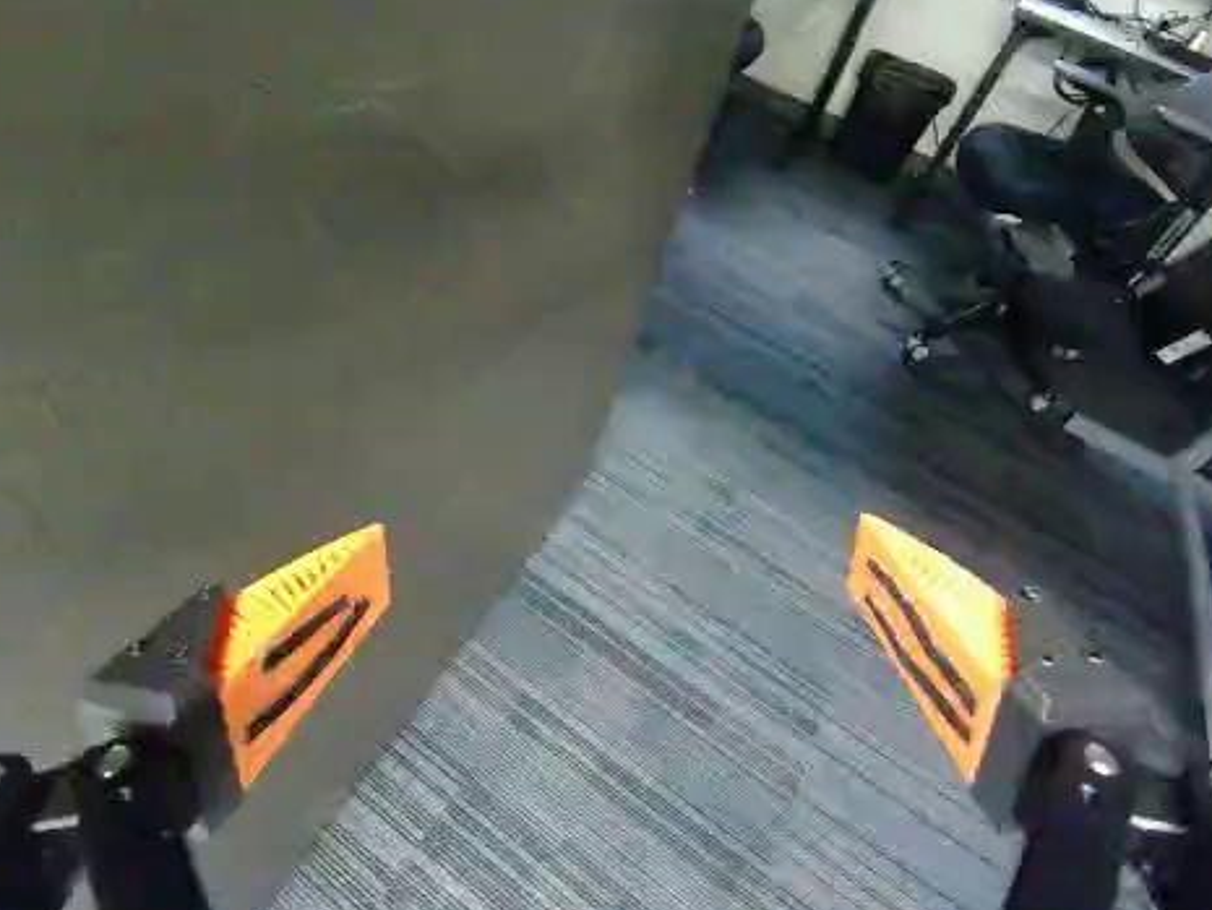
Q: Estimate the black bin's real width, not how big it looks in the image.
A: 31 cm
Q: Let me know the depth of the black bin.
A: 242 cm
